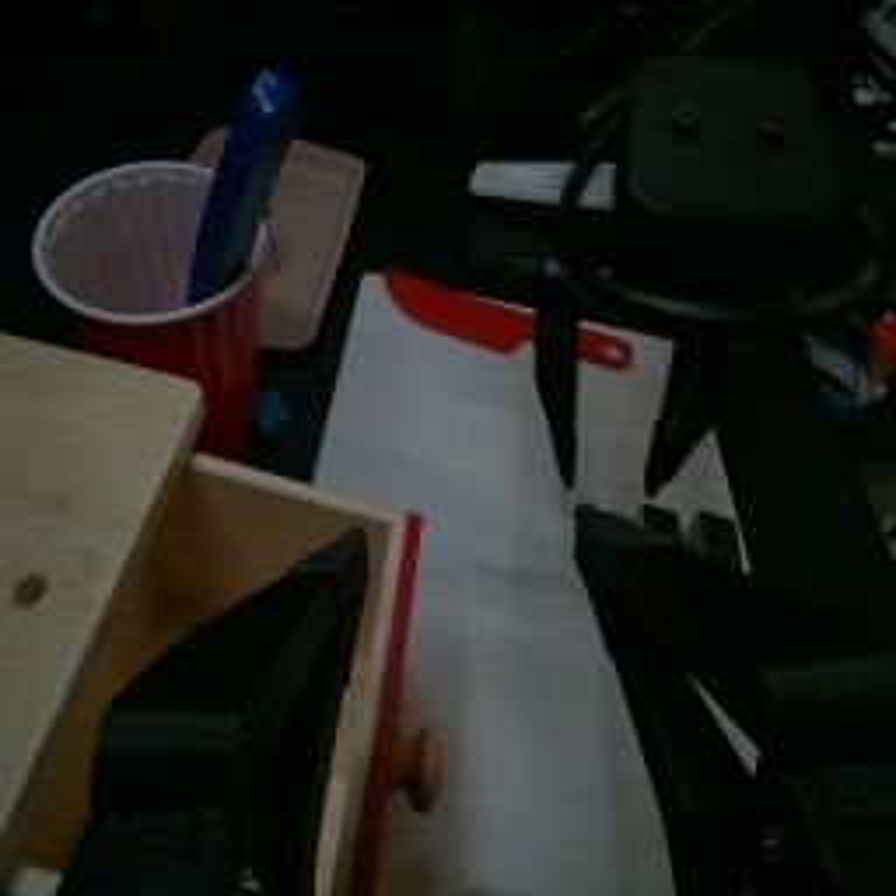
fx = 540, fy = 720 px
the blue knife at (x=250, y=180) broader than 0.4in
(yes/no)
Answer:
Yes.
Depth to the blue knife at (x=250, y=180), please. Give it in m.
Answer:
0.198
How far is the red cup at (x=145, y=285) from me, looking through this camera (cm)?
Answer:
28.8
